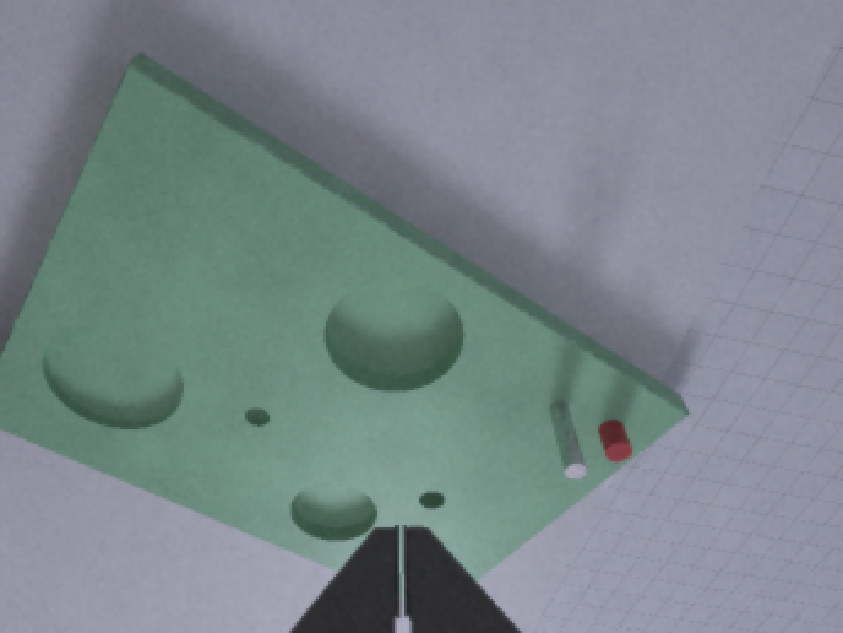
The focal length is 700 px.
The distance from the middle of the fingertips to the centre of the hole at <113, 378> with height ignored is 8 cm.
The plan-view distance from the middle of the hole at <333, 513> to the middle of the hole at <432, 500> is 3 cm.
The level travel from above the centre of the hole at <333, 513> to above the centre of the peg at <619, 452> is 9 cm.
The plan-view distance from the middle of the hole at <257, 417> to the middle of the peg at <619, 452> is 10 cm.
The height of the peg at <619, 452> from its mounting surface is 1 cm.
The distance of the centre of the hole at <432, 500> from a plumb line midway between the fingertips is 6 cm.
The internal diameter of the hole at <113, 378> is 4 cm.
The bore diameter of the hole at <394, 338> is 4 cm.
